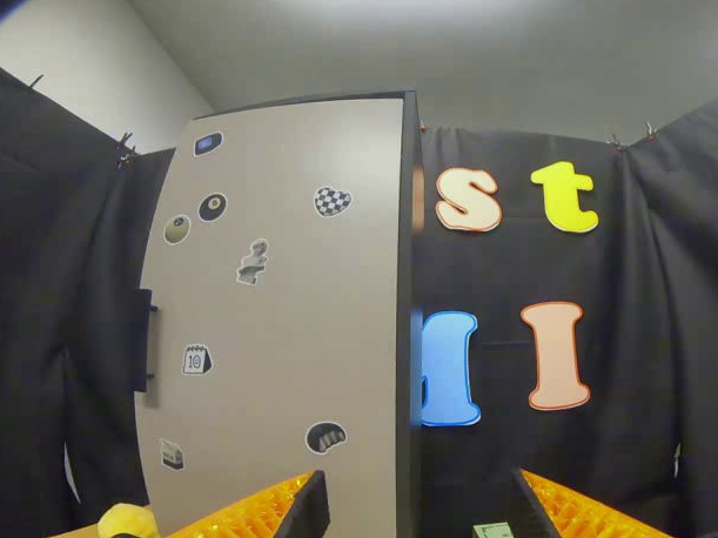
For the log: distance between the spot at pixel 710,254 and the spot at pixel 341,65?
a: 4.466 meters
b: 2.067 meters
b: 2.067 meters
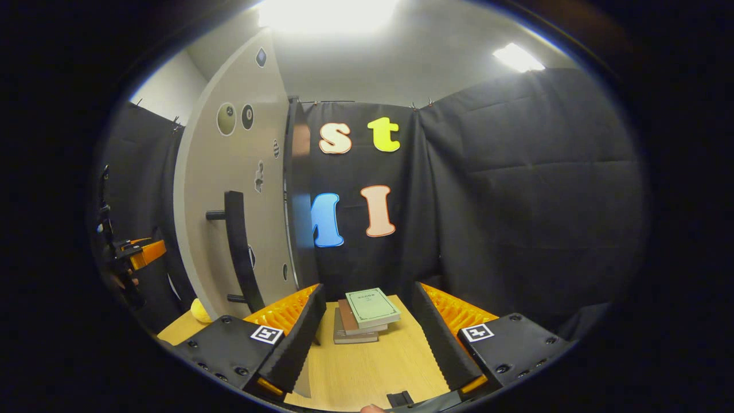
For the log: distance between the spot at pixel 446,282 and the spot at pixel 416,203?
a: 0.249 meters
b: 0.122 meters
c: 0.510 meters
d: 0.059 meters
c: 0.510 meters
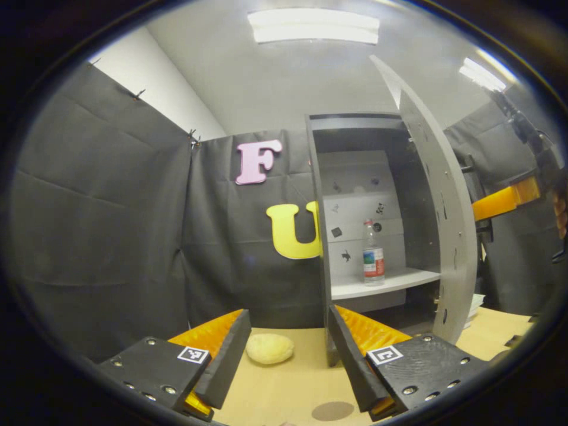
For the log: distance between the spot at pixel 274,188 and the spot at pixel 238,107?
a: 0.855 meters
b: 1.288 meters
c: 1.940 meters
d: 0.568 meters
c: 1.940 meters
